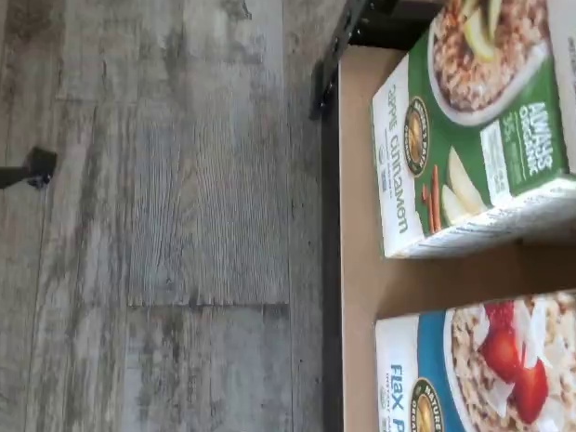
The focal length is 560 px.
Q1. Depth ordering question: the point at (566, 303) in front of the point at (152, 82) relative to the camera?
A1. yes

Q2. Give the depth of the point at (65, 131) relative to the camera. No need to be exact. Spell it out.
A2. forty-eight centimetres

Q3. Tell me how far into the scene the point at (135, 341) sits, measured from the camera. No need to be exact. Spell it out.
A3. forty-five centimetres

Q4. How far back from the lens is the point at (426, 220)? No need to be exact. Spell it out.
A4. thirty-three centimetres

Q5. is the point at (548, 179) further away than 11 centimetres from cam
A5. yes

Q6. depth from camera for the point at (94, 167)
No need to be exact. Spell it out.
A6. forty-eight centimetres

